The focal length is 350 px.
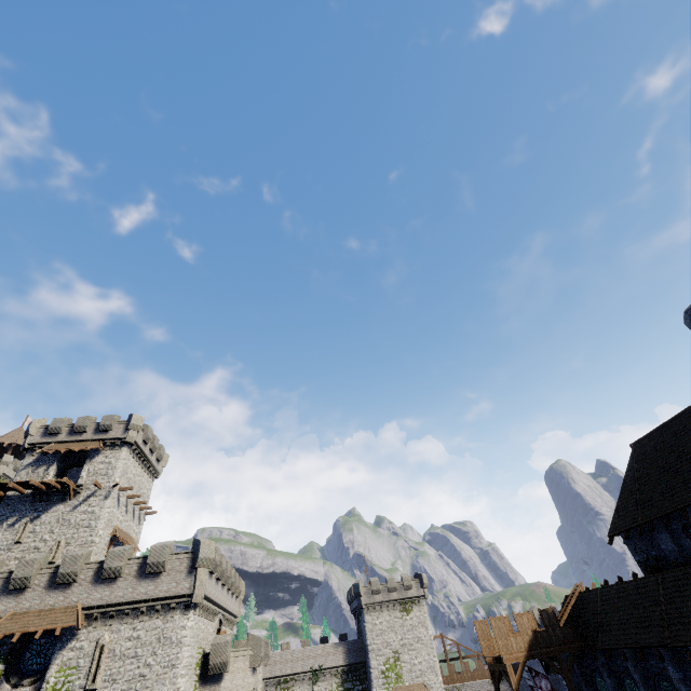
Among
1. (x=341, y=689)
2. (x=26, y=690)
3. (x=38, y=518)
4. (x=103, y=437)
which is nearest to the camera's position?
(x=26, y=690)

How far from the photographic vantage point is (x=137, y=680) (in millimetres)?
22438

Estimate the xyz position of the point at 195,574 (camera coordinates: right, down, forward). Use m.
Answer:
(-11.28, 17.31, 26.06)

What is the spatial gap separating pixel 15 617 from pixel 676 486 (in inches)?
1755

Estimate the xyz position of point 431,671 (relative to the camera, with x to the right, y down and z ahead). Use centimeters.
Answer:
(1194, 4528, 4806)

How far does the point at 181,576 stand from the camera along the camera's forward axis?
85.4 feet

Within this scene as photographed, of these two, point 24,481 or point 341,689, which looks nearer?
point 24,481

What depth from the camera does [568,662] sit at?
77.7ft

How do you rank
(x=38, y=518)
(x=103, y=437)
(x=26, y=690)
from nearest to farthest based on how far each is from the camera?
(x=26, y=690) < (x=38, y=518) < (x=103, y=437)

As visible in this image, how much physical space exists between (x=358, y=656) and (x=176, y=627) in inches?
1526

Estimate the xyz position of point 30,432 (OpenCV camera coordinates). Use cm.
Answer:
(-3396, 938, 3728)

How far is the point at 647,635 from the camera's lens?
2066cm

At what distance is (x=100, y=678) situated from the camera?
73.3ft

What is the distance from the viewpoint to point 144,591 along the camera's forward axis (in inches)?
993

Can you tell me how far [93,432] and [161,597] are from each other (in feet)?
70.5

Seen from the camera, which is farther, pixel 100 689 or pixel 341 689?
pixel 341 689

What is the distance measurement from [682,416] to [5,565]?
55.2 m

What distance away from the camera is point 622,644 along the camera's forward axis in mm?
22047

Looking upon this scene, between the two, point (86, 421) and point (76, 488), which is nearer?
point (76, 488)

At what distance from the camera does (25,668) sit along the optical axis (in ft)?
75.1

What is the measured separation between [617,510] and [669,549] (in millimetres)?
4261

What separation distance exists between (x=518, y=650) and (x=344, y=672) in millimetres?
37902

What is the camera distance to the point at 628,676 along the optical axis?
72.5 feet
